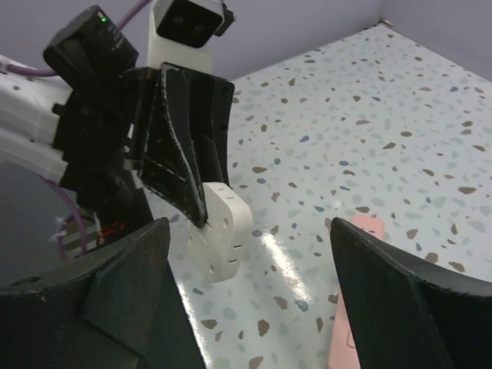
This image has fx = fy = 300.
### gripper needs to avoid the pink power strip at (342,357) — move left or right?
Left

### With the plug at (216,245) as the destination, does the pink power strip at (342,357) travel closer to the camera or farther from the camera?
Closer

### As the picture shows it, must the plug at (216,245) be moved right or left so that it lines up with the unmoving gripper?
Right

